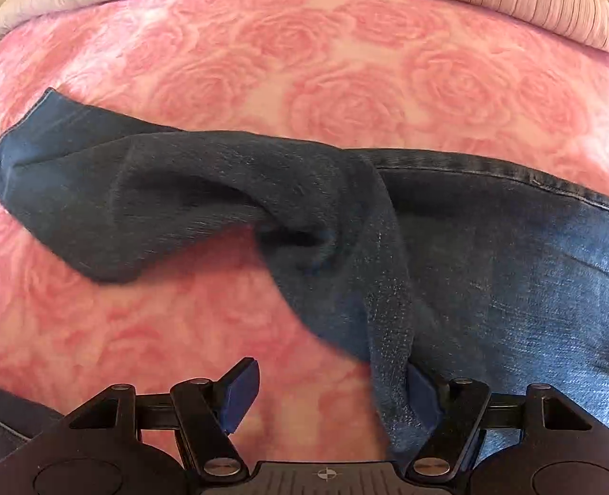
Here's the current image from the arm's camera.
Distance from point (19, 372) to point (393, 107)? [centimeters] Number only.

38.3

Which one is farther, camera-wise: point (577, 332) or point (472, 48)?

point (472, 48)

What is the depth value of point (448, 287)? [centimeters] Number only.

20.3

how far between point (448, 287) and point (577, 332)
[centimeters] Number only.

9.8

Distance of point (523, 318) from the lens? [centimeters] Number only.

18.6

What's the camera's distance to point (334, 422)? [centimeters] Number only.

17.3

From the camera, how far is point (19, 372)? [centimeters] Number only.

19.7

